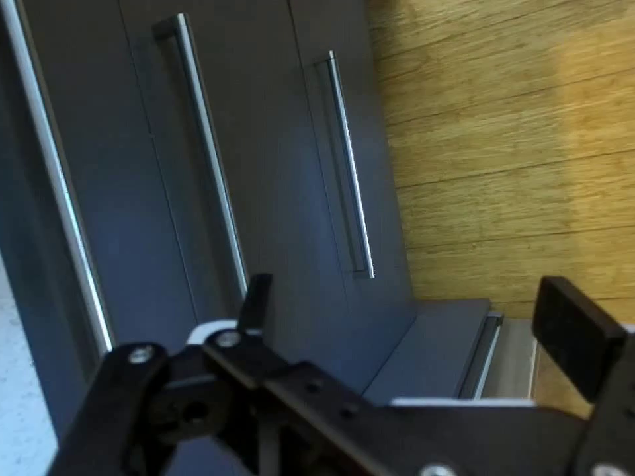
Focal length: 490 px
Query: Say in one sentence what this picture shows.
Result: A black gripper is in front of dark grey drawers with long metal handles, beside a wooden floor.
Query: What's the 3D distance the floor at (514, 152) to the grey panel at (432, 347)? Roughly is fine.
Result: approx 41 cm
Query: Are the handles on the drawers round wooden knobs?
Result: No, they are long metal bars.
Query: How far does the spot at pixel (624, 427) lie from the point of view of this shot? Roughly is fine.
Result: Roughly 8 cm.
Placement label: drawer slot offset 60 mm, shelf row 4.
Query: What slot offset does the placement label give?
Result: The label gives a drawer slot offset of 60 mm.
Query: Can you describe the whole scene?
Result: The view is tilted, with dark grey drawer fronts and long silver bar handles on the left and a yellowish wood floor on the right. A speckled pale surface shows at the lower left edge. Black gripper parts with visible screws stretch across the bottom.
